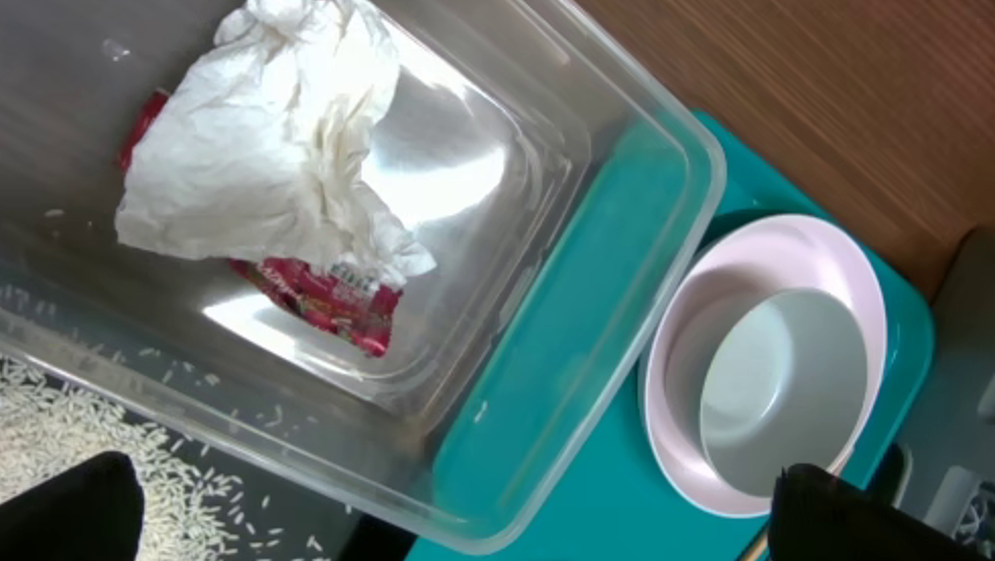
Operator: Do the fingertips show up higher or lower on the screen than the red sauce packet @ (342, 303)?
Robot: Lower.
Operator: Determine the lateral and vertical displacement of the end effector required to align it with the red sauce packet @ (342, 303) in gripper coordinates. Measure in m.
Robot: 0.049 m left, 0.070 m down.
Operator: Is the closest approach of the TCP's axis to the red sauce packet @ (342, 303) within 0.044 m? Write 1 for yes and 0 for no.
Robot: 0
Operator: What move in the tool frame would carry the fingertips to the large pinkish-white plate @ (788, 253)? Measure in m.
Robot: 0.199 m right, 0.101 m down, 0.287 m forward.
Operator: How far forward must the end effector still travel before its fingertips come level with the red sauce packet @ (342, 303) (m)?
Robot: 0.173 m.
